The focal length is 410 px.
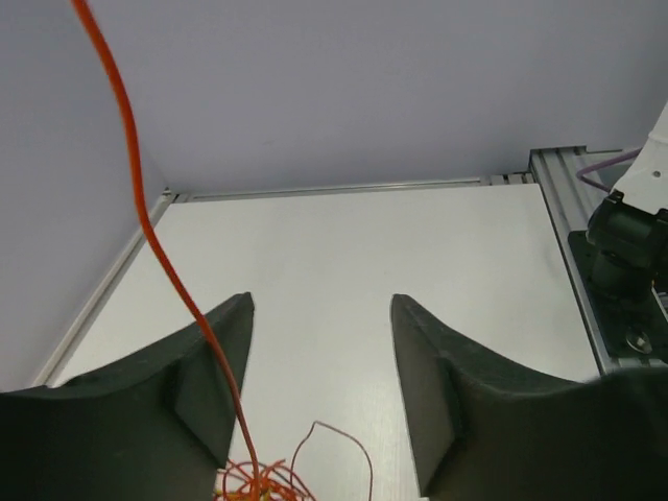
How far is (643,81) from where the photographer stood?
0.631m

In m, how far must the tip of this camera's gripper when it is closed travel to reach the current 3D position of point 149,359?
0.072

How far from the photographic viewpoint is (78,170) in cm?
67.6

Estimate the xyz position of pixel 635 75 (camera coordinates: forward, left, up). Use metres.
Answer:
(0.625, -0.461, 0.279)

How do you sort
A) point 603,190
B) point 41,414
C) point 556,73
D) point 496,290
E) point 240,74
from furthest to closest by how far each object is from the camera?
point 240,74 → point 556,73 → point 603,190 → point 496,290 → point 41,414

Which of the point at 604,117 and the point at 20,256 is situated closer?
the point at 20,256

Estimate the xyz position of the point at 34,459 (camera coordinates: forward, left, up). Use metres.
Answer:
(0.048, 0.035, -0.024)

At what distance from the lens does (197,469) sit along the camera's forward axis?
0.299 ft

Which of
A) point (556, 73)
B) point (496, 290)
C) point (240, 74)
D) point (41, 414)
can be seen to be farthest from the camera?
point (240, 74)

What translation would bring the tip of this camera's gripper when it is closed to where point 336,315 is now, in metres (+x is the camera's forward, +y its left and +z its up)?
(0.419, -0.005, -0.066)

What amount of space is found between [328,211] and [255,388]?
0.347 m

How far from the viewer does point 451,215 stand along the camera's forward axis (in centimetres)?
67.2

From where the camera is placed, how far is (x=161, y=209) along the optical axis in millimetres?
850

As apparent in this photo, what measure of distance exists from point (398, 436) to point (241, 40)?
0.638 metres

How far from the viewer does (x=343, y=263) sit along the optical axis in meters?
0.638

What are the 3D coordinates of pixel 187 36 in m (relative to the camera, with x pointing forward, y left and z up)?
(0.675, 0.250, 0.368)

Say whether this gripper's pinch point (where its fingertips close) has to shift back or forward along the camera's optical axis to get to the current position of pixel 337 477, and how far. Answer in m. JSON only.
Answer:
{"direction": "forward", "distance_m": 0.269}

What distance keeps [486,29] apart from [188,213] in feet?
2.021

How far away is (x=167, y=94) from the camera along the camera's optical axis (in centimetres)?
75.5

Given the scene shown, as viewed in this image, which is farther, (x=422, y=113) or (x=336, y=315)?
(x=422, y=113)

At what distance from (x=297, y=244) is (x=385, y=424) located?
33.6 centimetres

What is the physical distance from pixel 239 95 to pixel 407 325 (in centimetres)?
72.6

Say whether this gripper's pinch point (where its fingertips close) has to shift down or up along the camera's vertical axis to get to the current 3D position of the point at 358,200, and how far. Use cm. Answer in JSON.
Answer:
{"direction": "up", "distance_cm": 11.7}

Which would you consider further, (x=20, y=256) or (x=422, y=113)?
(x=422, y=113)

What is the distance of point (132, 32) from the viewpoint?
0.683 m

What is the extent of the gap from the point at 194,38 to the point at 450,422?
766mm

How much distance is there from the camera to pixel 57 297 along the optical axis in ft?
2.063
